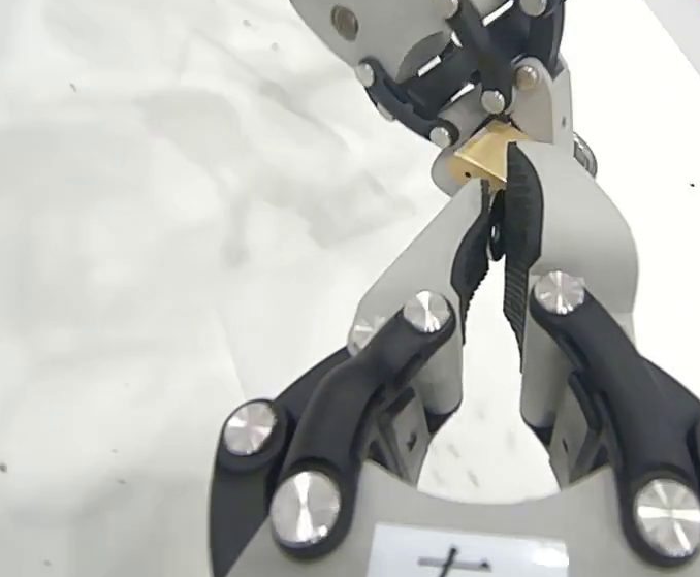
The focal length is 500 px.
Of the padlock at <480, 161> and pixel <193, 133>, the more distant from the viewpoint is pixel <193, 133>.
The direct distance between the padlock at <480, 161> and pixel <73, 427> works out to 20 centimetres.
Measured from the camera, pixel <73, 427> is 24 centimetres away.
